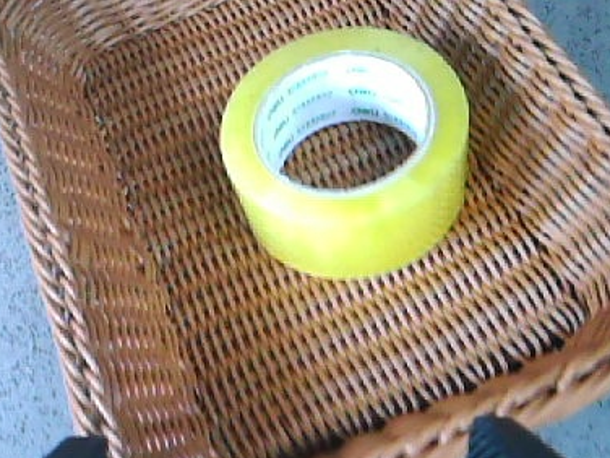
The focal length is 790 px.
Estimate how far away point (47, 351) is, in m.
0.388
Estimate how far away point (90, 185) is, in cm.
38.9
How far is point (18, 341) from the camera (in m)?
0.394
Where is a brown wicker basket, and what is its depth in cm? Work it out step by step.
Location: (262, 395)
Opposite edges: (43, 291), (570, 63)
Apparent size = √((570 - 43)² + (291 - 63)²) = 574 px
Actual size ≈ 23.8 cm
Distance from the camera = focal length × actual size / apparent size = 790 × 23.8 / 574 = 32.8 cm
